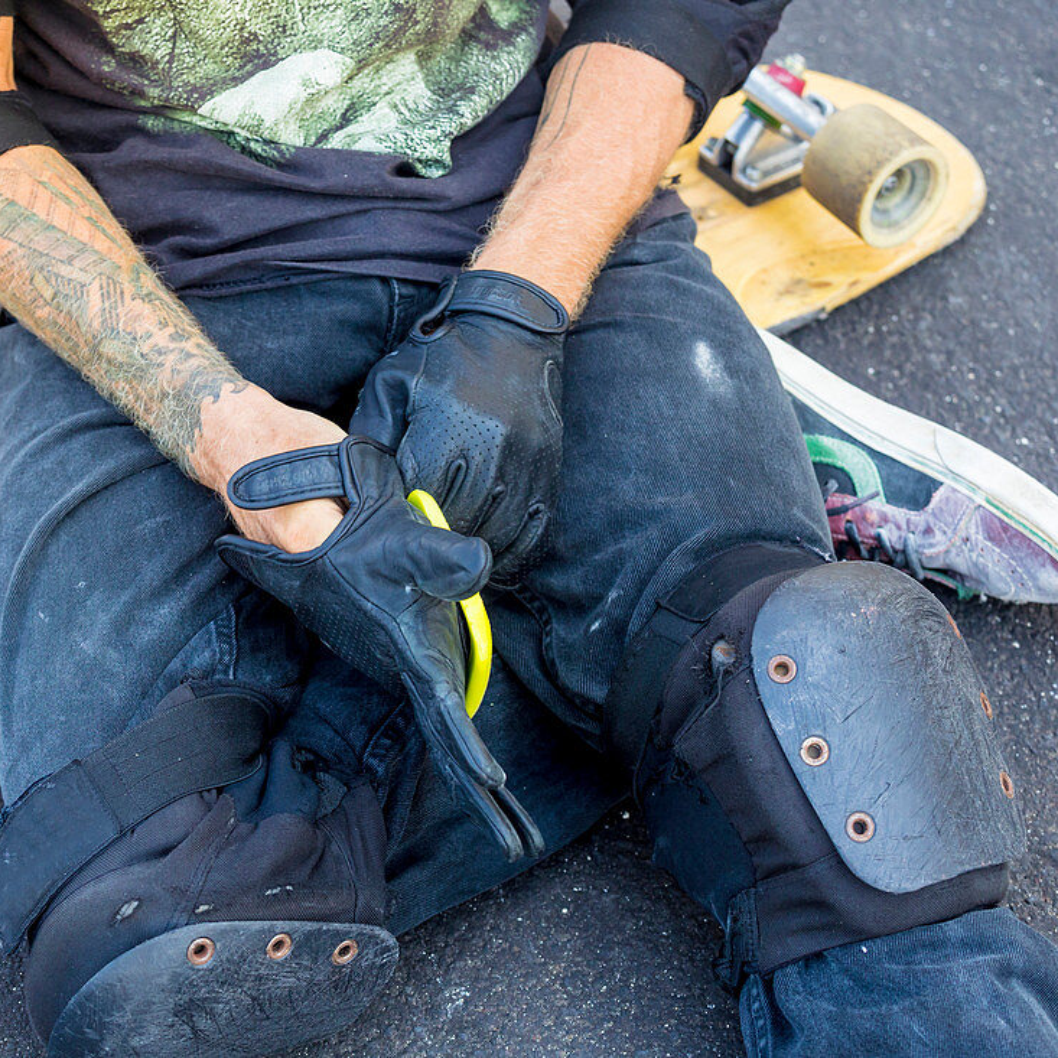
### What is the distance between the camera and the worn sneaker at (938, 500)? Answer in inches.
39.2 in.

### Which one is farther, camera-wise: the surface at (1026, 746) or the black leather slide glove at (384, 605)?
The surface at (1026, 746).

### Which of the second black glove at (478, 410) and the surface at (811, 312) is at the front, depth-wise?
The second black glove at (478, 410).

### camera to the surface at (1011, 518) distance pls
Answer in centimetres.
97.5 cm.

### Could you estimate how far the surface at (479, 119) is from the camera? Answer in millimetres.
953 mm.

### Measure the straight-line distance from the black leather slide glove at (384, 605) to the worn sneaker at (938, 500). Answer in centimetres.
37.9 cm.

